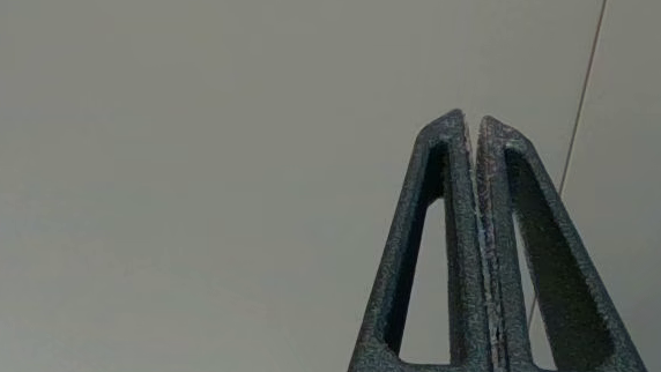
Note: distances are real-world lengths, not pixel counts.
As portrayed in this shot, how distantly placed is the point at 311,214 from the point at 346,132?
52 millimetres

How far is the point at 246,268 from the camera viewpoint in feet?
1.177

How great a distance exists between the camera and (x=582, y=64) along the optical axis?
0.797 ft

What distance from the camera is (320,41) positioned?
0.256 meters

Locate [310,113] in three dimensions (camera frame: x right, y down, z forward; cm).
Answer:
(-0.7, -2.7, 28.0)

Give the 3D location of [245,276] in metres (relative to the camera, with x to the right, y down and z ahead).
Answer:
(-0.039, 0.043, 0.364)

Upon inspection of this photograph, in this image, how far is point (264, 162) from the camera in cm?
30.3

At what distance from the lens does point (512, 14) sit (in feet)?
0.773

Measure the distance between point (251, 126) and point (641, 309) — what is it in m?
0.198

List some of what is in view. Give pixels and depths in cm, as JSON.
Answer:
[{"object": "cabinet doors", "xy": [133, 177], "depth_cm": 32.3}]

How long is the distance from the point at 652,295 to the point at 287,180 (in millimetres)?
173

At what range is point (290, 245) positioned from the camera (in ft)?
1.115

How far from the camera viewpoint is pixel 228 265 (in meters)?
0.359

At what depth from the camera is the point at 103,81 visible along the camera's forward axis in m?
0.288
